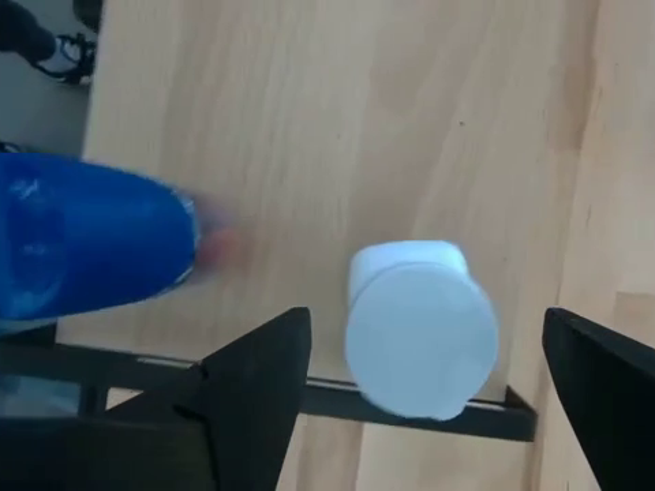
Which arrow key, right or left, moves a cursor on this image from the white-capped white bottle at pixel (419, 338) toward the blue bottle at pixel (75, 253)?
Left.
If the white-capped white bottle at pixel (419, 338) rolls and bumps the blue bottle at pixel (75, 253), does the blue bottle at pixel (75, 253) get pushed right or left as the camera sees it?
Left.
